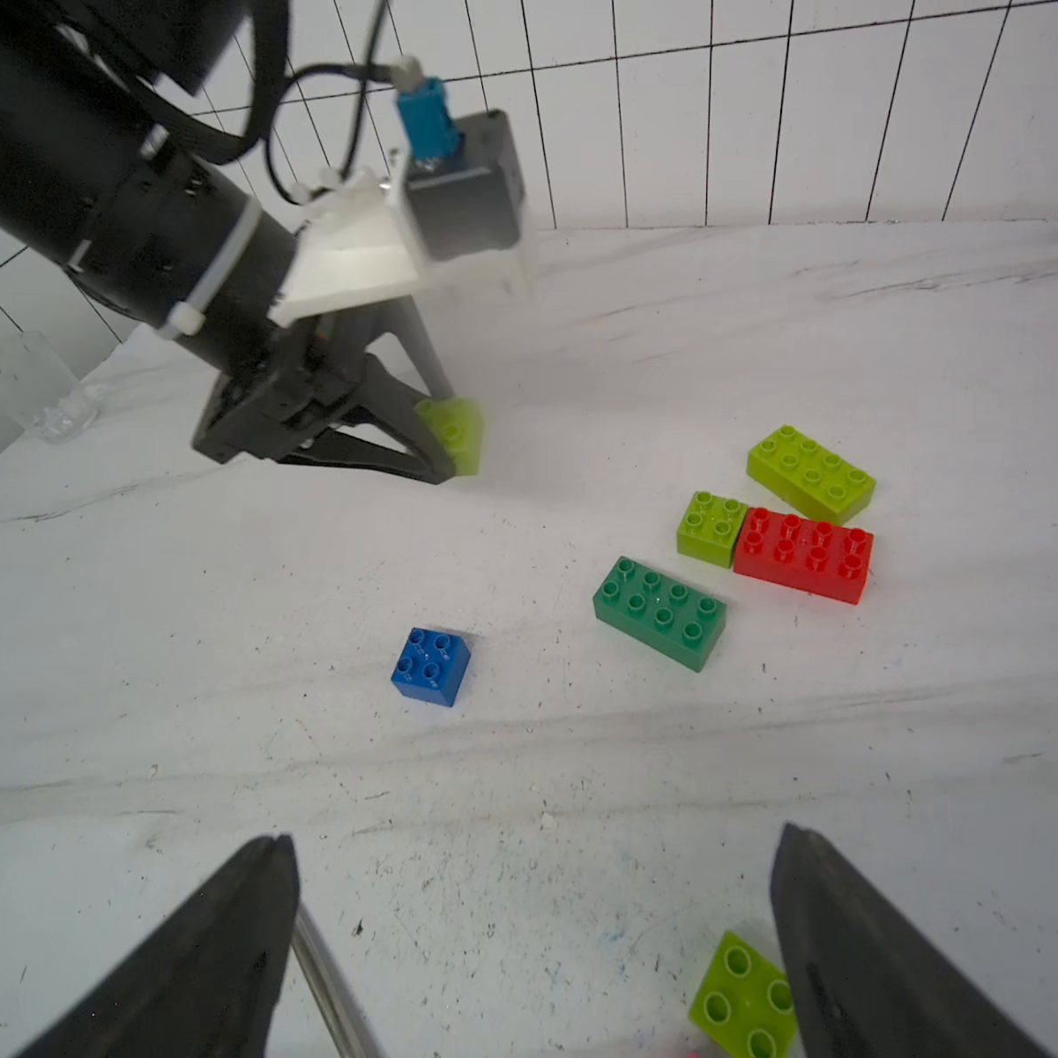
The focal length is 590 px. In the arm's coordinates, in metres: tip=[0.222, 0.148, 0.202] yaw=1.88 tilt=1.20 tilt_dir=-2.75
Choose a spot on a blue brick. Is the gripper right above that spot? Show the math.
Blue brick: pixel (426, 677)
Where the gripper would land: (624, 1005)
Offset right in the image: about -0.091 m
Offset up in the image: about 0.128 m
Image right, in the arm's axes = (cos(yaw), sin(yaw)) = (cos(1.88), sin(1.88)) = (-0.304, 0.953)
Image up, in the arm's axes = (-sin(yaw), cos(yaw)) = (-0.953, -0.304)
Move = offset right * image right + offset up * image up = -0.091 * (-0.304, 0.953) + 0.128 * (-0.953, -0.304) = (-0.094, -0.126) m
New position = tip + move = (0.222, 0.148) + (-0.094, -0.126) = (0.128, 0.022) m
Length of the move = sqrt((-0.094)^2 + (-0.126)^2) = 0.157 m
Lined up (within 0.02 m)? 0.157 >= 0.02, so no
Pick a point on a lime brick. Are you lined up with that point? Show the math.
Lime brick: pixel (796, 468)
Where the gripper would land: (624, 1005)
Offset right in the image: about 0.124 m
Offset up in the image: about 0.234 m
Image right, in the arm's axes = (cos(yaw), sin(yaw)) = (cos(1.88), sin(1.88)) = (-0.304, 0.953)
Image up, in the arm's axes = (-sin(yaw), cos(yaw)) = (-0.953, -0.304)
Move = offset right * image right + offset up * image up = 0.124 * (-0.304, 0.953) + 0.234 * (-0.953, -0.304) = (-0.261, 0.047) m
New position = tip + move = (0.222, 0.148) + (-0.261, 0.047) = (-0.039, 0.195) m
Length of the move = sqrt((-0.261)^2 + 0.047^2) = 0.265 m
Lined up (within 0.02 m)? 0.265 >= 0.02, so no
